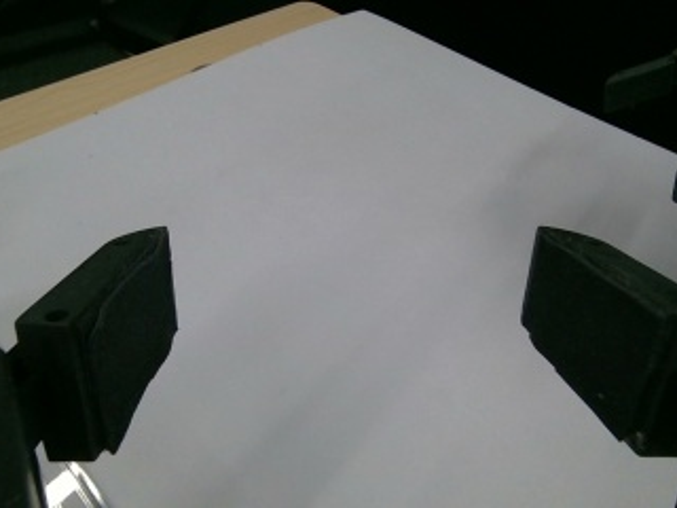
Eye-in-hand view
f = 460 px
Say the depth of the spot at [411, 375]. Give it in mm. Roughly 282 mm
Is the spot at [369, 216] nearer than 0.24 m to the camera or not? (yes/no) No
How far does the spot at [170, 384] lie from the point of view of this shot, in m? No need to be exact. Roughly 0.26 m
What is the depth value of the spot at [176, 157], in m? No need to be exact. Roughly 0.37 m
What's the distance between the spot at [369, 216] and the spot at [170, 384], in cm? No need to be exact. Roughly 19 cm
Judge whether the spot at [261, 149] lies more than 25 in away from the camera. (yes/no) No
